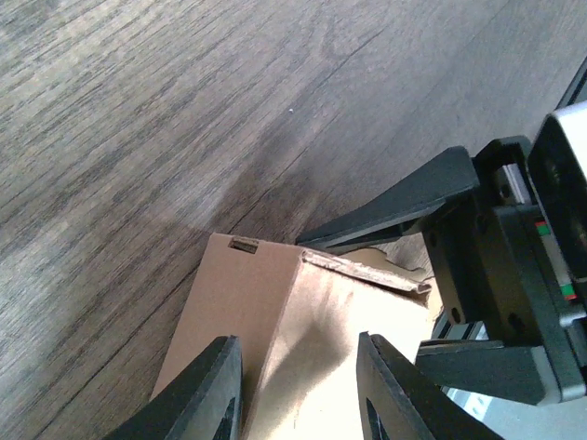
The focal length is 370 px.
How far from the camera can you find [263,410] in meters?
0.090

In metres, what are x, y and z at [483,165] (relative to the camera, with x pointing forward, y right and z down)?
(0.157, 0.083, -0.024)

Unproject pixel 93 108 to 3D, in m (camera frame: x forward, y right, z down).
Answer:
(0.148, -0.081, -0.045)

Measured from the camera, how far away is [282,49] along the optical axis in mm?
195

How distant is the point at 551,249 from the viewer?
13.1 centimetres

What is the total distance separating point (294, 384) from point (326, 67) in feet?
0.586

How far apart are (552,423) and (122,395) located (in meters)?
0.488

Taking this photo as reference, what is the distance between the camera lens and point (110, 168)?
0.503 feet

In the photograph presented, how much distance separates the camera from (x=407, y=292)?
106mm

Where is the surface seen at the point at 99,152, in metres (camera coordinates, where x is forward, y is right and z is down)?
(0.150, -0.080, -0.028)

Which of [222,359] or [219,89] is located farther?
[219,89]

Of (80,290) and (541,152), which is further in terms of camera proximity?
(80,290)

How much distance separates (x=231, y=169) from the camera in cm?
18.3

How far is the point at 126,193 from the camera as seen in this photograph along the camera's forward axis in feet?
0.516

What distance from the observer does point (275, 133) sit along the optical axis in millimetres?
196

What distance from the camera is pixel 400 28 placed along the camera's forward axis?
24.5cm

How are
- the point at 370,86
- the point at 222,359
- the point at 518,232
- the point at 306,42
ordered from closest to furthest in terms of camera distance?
the point at 222,359, the point at 518,232, the point at 306,42, the point at 370,86

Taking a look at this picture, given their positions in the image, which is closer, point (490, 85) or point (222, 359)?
point (222, 359)

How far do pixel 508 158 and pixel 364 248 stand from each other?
0.255 ft

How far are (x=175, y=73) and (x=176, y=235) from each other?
7.4 centimetres

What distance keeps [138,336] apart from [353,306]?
11.2cm

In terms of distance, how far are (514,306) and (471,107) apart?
215mm

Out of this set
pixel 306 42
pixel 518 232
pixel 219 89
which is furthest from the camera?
pixel 306 42
